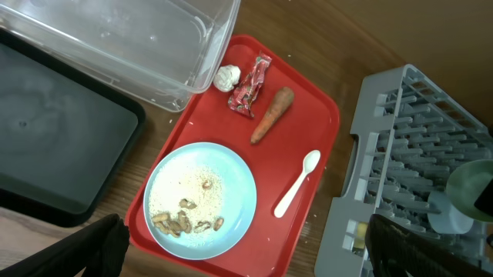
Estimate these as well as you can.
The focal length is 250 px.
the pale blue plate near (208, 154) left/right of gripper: Left.
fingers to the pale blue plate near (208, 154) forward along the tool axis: 29.4 cm.
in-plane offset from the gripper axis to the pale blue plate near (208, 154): 6.5 cm to the left / 13.5 cm down.
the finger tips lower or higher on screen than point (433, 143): Lower.
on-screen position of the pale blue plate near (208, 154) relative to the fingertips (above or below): Above.
